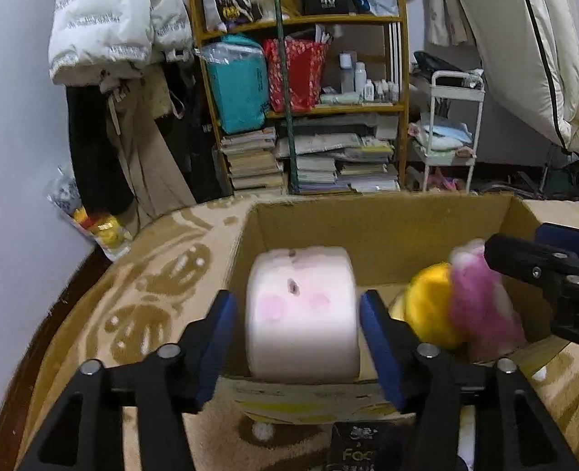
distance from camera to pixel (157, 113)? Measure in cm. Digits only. 83.3
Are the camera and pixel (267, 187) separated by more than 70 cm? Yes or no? Yes.
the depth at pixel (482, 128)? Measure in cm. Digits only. 107.7
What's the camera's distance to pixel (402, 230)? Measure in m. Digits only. 0.227
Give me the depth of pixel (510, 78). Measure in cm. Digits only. 58.2
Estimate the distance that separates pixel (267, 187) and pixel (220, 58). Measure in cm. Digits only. 50.7
